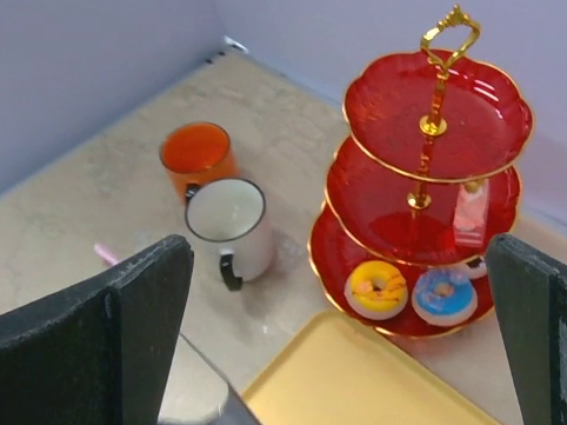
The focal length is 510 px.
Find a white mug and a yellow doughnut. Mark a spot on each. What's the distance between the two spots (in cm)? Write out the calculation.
White mug: at (226, 203), depth ≈ 58.3 cm
Yellow doughnut: at (374, 285), depth ≈ 56.4 cm
Difference in the image plane ≈ 19.0 cm
Depth difference = 58.3 − 56.4 = 1.9 cm
Total distance = √(difference in the image plane² + depth difference²) = √(19.0² + 1.9²) = 19.1 cm
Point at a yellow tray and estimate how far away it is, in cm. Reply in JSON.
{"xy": [344, 391], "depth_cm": 52.2}
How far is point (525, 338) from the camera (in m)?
0.119
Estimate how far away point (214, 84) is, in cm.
84.5
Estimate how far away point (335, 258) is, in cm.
60.6
